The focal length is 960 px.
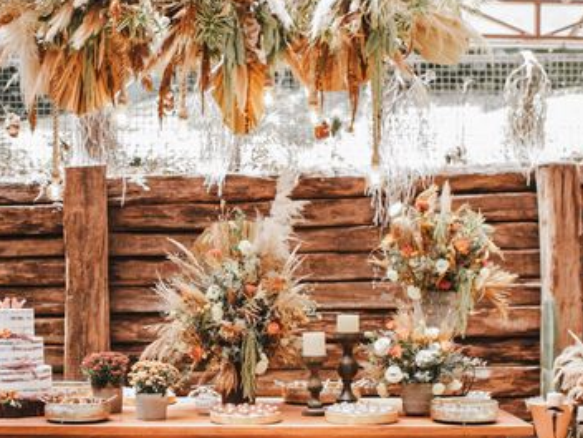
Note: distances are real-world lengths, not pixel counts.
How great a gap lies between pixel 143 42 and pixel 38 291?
465 cm

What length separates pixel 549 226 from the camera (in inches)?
324

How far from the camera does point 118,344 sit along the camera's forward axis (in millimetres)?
8228

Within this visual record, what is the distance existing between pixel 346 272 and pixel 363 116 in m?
2.18

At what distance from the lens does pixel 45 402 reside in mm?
5065

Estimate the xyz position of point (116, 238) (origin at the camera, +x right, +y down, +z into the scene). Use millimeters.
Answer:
(-1527, 165, 8275)

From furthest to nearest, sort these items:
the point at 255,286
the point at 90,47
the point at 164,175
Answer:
the point at 164,175 → the point at 255,286 → the point at 90,47

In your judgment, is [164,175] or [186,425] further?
[164,175]

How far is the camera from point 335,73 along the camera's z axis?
4306 mm

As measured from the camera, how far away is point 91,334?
800 cm

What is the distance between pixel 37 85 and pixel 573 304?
18.1 feet

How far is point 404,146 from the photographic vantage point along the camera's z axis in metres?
8.44

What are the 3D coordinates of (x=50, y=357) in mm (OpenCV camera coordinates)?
(-2105, 1206, 8178)

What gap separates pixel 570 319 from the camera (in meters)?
8.18

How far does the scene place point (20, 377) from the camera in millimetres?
5120

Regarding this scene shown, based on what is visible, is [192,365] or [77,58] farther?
[192,365]

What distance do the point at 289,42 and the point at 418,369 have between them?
6.61 feet

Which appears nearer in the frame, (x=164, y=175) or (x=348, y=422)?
(x=348, y=422)

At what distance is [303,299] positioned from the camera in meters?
5.32

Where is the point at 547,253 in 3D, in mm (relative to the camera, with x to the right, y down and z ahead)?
(2150, 292, 8230)

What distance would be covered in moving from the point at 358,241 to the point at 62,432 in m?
4.04

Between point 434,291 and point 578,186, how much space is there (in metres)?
3.28

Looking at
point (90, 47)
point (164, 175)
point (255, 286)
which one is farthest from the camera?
point (164, 175)
